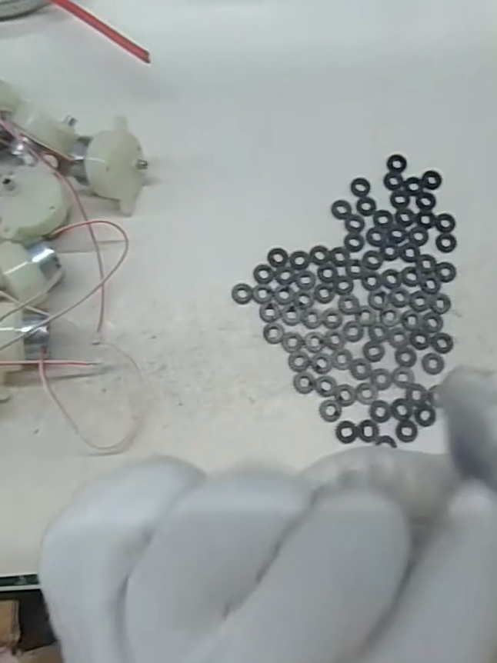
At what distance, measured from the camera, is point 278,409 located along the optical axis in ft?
0.833

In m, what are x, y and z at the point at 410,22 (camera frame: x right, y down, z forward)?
(0.090, -0.172, 0.296)

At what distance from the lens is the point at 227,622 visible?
10.2 cm

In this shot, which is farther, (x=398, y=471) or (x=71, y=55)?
(x=71, y=55)

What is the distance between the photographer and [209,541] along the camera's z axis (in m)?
0.106

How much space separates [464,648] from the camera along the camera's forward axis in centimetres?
10.7

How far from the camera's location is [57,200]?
0.836 feet

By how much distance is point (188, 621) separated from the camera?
0.335 feet

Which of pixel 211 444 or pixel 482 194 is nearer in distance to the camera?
pixel 211 444

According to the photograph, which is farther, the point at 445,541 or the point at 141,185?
the point at 141,185

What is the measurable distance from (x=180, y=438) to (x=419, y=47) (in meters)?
0.248

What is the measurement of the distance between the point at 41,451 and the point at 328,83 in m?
0.242

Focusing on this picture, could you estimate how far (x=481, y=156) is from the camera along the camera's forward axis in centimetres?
28.2

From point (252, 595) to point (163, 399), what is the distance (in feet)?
0.522

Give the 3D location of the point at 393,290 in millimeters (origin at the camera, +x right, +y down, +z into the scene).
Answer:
(73, -21, 267)

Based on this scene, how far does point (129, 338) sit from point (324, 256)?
4.20 inches

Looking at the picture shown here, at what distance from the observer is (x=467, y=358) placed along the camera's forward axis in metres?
0.258

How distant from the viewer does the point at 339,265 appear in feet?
0.885

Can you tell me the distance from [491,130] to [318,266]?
0.121 meters

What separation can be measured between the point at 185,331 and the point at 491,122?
0.199 metres

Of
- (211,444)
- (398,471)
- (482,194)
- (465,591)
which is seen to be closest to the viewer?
(465,591)

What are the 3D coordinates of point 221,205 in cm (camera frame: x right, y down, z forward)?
(-1.4, -6.6, 27.9)

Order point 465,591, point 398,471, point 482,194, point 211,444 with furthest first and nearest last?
point 482,194 → point 211,444 → point 398,471 → point 465,591
